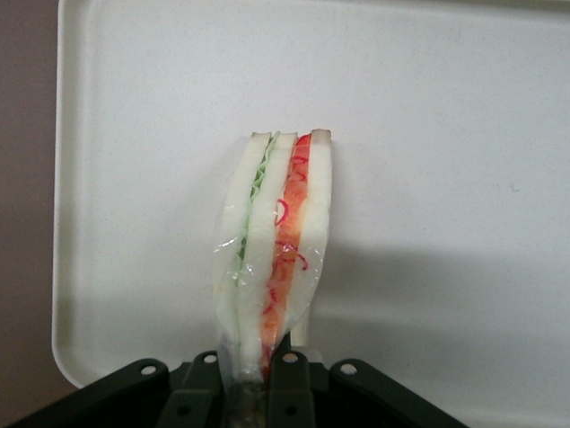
Is distance camera to point (107, 28) smaller than 40 cm? True or false?
true

Estimate how far from the lens point (226, 242) is. Tell me briefly.
Roughly 13.9 cm.

If you measured straight from point (189, 19) to point (34, 388) with a ruler, what would you get? Tell me briefly.
Looks like 26.3 cm.

the camera and point (92, 59) more than 30 cm apart? True or false?
false

